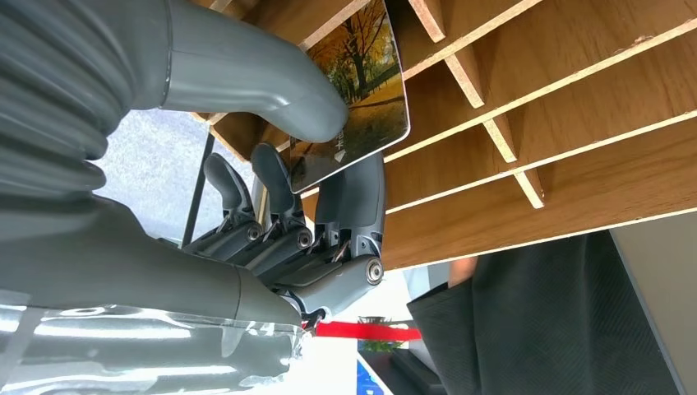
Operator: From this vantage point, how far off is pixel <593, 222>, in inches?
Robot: It's 5.1 in away.
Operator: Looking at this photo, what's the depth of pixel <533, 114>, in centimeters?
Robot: Its depth is about 13.1 cm.
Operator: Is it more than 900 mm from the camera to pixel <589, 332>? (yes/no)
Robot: no
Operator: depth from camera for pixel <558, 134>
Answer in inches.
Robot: That's 4.8 in.
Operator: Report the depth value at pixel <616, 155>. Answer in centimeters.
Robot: Pixel <616, 155> sits about 13.0 cm away.
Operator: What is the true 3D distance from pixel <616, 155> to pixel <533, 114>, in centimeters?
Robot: About 3.4 cm.
